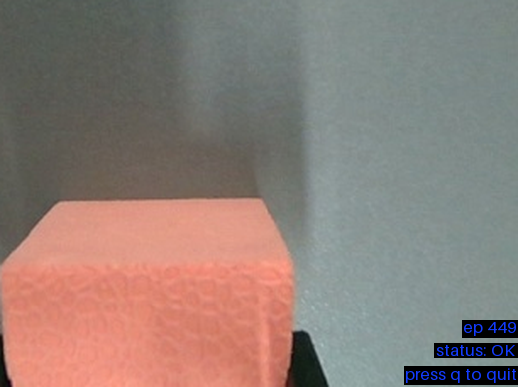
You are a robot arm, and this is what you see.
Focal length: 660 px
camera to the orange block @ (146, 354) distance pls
130 mm.

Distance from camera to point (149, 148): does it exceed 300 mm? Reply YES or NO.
NO.

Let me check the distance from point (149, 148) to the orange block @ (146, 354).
75 mm.

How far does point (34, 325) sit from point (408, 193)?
118 mm.

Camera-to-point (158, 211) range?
173 mm.

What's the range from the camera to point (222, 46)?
186 mm.

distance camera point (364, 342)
207 mm.

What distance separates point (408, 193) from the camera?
201 mm.

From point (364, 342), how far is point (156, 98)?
96 mm.

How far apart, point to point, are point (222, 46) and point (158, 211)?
52 mm.

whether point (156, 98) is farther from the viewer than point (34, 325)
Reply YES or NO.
YES.

